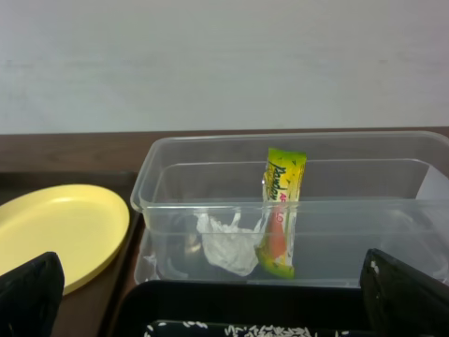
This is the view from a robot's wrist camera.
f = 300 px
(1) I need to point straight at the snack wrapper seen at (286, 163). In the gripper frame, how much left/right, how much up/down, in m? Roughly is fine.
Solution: 0.09 m to the right, 0.06 m down
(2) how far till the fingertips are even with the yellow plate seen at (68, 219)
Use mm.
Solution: 247 mm
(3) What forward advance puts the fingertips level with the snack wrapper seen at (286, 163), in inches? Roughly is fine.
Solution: 9 in
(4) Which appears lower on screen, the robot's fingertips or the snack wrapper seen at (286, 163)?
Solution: the robot's fingertips
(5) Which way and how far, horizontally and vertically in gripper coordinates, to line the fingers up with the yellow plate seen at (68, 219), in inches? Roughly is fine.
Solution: 7 in to the left, 6 in down
